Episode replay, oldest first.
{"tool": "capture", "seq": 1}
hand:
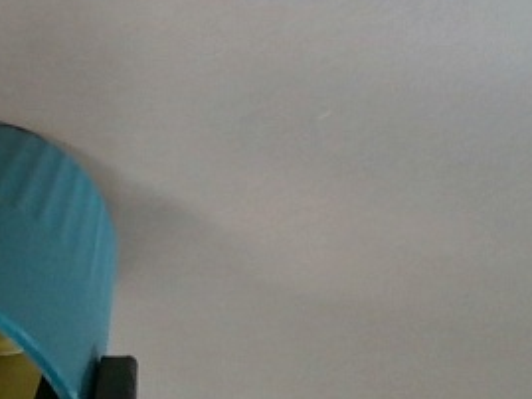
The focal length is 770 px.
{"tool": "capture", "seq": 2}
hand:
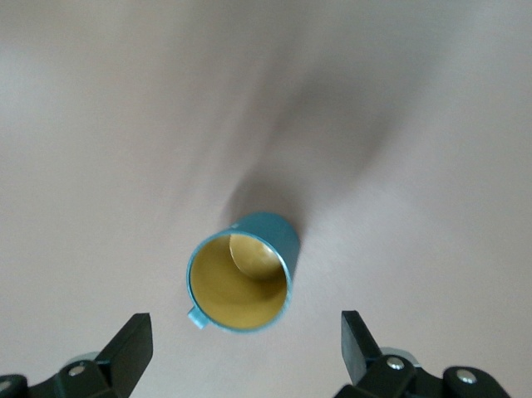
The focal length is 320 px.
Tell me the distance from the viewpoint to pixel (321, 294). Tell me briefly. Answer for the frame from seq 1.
Looking through the camera, pixel (321, 294) is about 24.8 centimeters away.
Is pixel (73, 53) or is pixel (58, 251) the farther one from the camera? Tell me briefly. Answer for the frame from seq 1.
Seen from the camera, of pixel (73, 53) and pixel (58, 251) the further one is pixel (73, 53).
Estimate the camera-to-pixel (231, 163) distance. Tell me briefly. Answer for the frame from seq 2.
Pixel (231, 163) has a depth from the camera of 32.1 centimeters.
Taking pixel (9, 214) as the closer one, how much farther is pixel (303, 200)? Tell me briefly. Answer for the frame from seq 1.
Depth-wise, pixel (303, 200) exceeds pixel (9, 214) by 8.1 centimeters.
